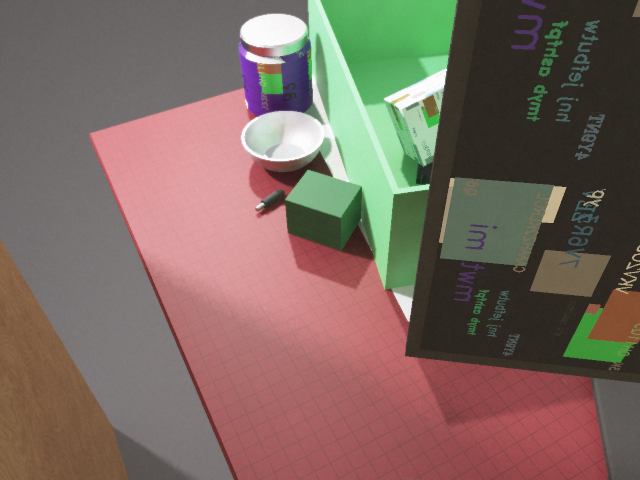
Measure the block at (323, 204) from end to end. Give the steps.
True size ≈ 6.6 cm
Edge pixels: (312, 240), (333, 177)
Size in the image = √((333 - 312)² + (240 - 177)²) = 66 px
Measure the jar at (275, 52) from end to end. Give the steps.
True size ≈ 11.4 cm
Edge pixels: (272, 14), (280, 110)
Size in the image = √((280 - 272)² + (110 - 14)²) = 96 px
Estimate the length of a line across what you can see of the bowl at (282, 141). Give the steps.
True size ≈ 9.1 cm
Edge pixels: (242, 141), (322, 141)
Size in the image = 322 - 242 = 80 px
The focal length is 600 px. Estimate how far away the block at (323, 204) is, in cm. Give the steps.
Distance from the camera = focal length · true size / size in the image = 600 · 6.6 / 66 = 60.0 cm
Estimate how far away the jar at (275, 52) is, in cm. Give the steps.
Distance from the camera = focal length · true size / size in the image = 600 · 11.4 / 96 = 71.2 cm
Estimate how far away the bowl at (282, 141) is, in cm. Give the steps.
Distance from the camera = focal length · true size / size in the image = 600 · 9.1 / 80 = 68.2 cm
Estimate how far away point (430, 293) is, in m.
0.358
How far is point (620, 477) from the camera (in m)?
0.423
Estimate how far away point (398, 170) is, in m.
0.669
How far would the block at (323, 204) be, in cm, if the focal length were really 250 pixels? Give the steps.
Distance from the camera = focal length · true size / size in the image = 250 · 6.6 / 66 = 25.0 cm
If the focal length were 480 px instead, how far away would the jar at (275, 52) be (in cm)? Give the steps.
Distance from the camera = focal length · true size / size in the image = 480 · 11.4 / 96 = 57.0 cm
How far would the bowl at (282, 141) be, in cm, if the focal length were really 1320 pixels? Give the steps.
Distance from the camera = focal length · true size / size in the image = 1320 · 9.1 / 80 = 150.2 cm
